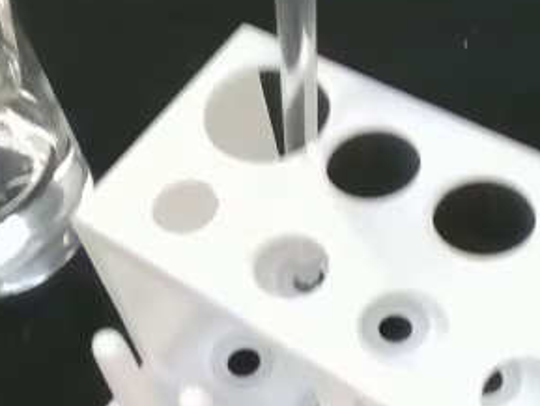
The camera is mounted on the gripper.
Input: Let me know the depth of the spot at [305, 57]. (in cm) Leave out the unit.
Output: 24
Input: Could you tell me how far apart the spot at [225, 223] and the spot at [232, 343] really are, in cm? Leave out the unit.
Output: 9
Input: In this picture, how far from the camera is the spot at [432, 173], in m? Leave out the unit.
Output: 0.26
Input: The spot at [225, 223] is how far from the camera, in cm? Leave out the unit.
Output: 26
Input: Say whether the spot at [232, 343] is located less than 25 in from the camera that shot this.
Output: Yes
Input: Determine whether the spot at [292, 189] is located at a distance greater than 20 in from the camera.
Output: No
